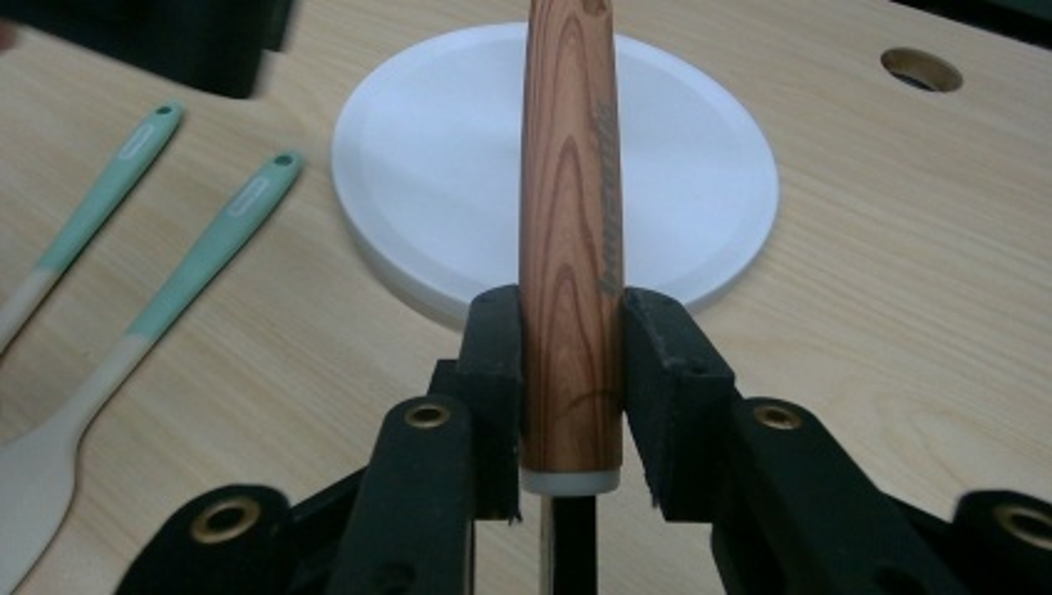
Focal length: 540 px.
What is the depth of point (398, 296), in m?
0.213
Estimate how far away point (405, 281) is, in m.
0.208
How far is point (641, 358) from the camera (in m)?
0.081
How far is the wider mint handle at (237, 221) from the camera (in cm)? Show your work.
True size ≈ 10.1 cm
Edges: (141, 335), (293, 155)
Size in the image = √((293 − 141)² + (335 − 155)²) = 236 px
Distance from the camera = focal length × true size / size in the image = 540 × 10.1 / 236 = 23.1 cm
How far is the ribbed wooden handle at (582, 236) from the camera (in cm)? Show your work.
True size ≈ 1.7 cm
Edges: (522, 236), (621, 236)
Size in the image = 621 − 522 = 99 px
Distance from the camera = focal length × true size / size in the image = 540 × 1.7 / 99 = 9.3 cm
